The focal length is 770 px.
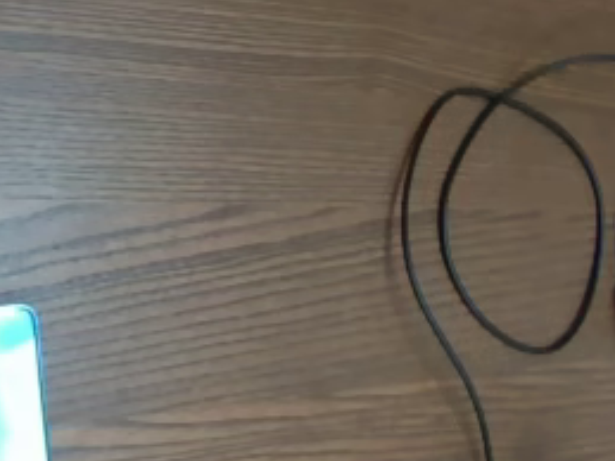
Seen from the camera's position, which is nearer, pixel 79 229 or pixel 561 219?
pixel 79 229

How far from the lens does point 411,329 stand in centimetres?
53.9

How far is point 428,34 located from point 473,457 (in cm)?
30.3

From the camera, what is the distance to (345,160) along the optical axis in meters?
0.521

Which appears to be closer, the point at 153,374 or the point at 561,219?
the point at 153,374

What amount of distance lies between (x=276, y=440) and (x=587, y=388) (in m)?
0.290

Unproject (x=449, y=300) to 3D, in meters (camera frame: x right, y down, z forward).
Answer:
(0.098, 0.050, 0.561)

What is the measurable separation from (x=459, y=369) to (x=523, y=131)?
0.195 meters

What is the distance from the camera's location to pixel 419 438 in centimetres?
53.3

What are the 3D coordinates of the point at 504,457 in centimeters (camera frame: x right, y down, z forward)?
(14.2, 16.7, 57.6)

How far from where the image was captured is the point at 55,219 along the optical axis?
0.405m

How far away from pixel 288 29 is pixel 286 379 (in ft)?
0.727

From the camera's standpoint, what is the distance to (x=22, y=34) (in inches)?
16.03

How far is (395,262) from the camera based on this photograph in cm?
53.6

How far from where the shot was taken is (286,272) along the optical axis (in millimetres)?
485

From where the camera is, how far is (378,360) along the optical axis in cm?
51.9

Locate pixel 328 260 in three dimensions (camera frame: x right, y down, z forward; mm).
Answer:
(12, 20, 505)

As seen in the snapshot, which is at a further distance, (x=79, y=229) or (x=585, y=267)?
(x=585, y=267)

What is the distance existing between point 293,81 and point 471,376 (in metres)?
0.244

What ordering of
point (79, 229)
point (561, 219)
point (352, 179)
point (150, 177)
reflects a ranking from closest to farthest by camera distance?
point (79, 229) → point (150, 177) → point (352, 179) → point (561, 219)

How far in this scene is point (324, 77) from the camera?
51.8 centimetres

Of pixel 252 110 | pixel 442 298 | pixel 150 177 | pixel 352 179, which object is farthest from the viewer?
pixel 442 298

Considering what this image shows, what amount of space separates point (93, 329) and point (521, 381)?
1.099 feet
